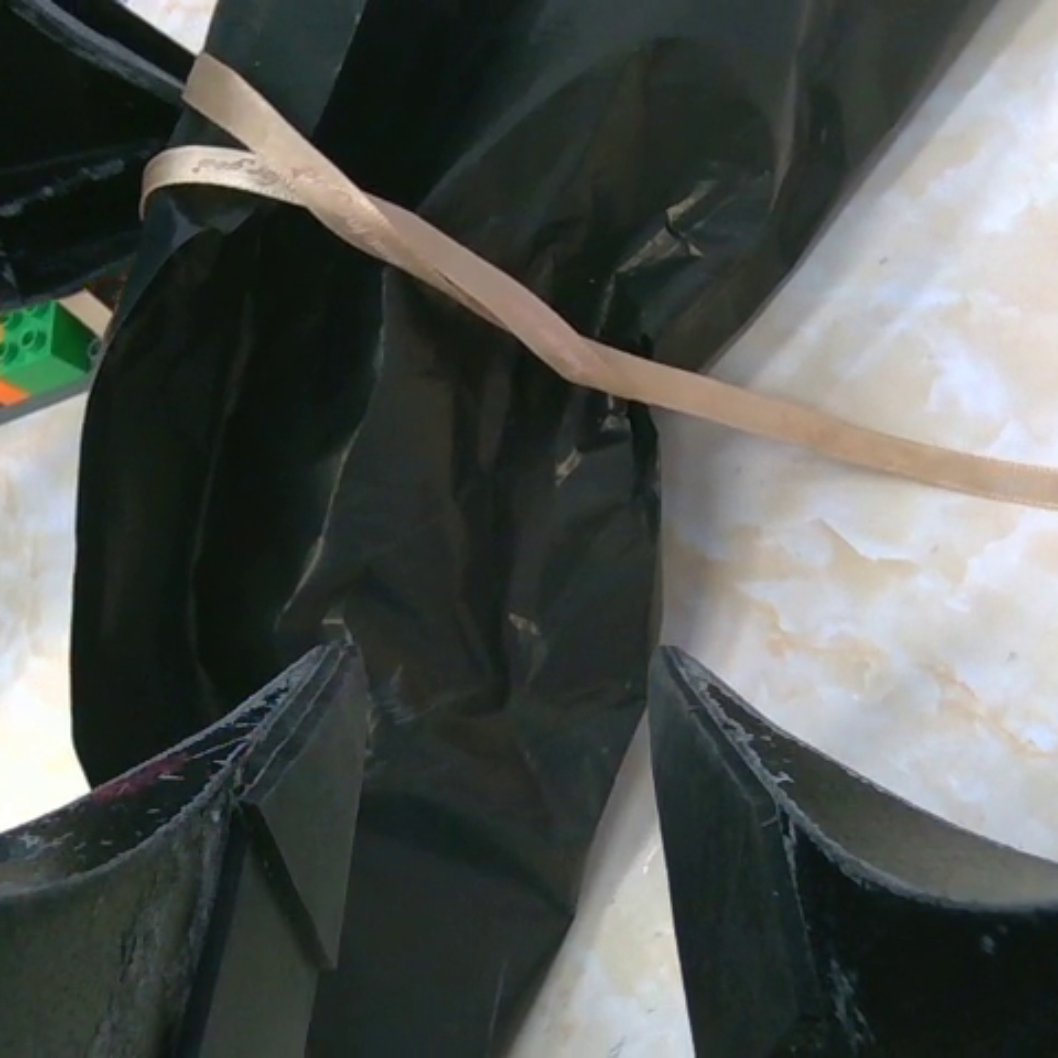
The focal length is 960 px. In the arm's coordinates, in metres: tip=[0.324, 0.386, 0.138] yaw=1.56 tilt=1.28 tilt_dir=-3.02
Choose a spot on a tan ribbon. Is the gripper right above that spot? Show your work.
Tan ribbon: at (281, 170)
Spot straight below the gripper: (691, 768)
Offset right in the picture ≈ -0.042 m
Offset up in the picture ≈ 0.101 m
Picture right, in the arm's axes = (cos(yaw), sin(yaw)) = (cos(1.56), sin(1.56)) = (0.011, 1.000)
Picture up, in the arm's axes = (-sin(yaw), cos(yaw)) = (-1.000, 0.011)
Move = offset right × picture right + offset up × picture up = -0.042 × (0.011, 1.000) + 0.101 × (-1.000, 0.011) = (-0.101, -0.041) m
New position = tip + move = (0.324, 0.386) + (-0.101, -0.041) = (0.223, 0.345) m
Length of the move = √((-0.101)² + (-0.041)²) = 0.109 m
Lined up (within 0.02 m)? 0.109 ≥ 0.02, so no
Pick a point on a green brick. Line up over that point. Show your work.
Green brick: at (40, 353)
Spot straight below the gripper: (691, 768)
Offset right in the picture ≈ -0.246 m
Offset up in the picture ≈ 0.172 m
Picture right, in the arm's axes = (cos(yaw), sin(yaw)) = (cos(1.56), sin(1.56)) = (0.011, 1.000)
Picture up, in the arm's axes = (-sin(yaw), cos(yaw)) = (-1.000, 0.011)
Move = offset right × picture right + offset up × picture up = -0.246 × (0.011, 1.000) + 0.172 × (-1.000, 0.011) = (-0.175, -0.244) m
New position = tip + move = (0.324, 0.386) + (-0.175, -0.244) = (0.149, 0.142) m
Length of the move = √((-0.175)² + (-0.244)²) = 0.300 m
Already lined up (within 0.02 m)? 0.300 ≥ 0.02, so no
